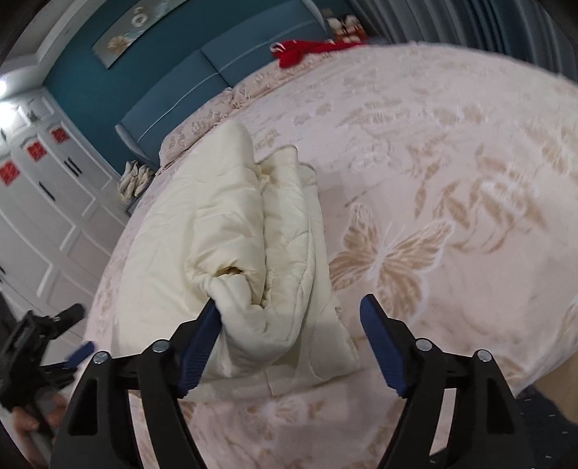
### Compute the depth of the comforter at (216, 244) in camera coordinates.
Its depth is about 136 millimeters.

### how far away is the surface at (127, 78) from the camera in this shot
That's 1265 millimeters.

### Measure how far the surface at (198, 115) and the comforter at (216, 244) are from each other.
roughly 1516 millimeters

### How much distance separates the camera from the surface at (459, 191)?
Estimated at 175 millimeters.

